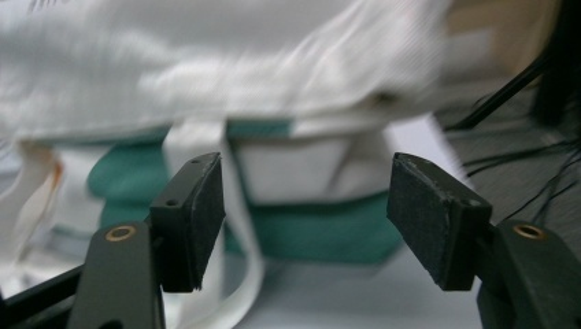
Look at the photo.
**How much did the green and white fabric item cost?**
Can't tell from the photo.

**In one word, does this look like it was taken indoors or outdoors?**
Indoors

**Please tell me the depth of the bag at (206, 76) as seen from the camera. Round it.**
13 cm

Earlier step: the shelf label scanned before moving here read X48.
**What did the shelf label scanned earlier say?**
It read X48.

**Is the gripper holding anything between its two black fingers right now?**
No, nothing is gripped.

**From where this photo was taken, how far away is the spot at pixel (402, 202)? Round it.**
10 cm

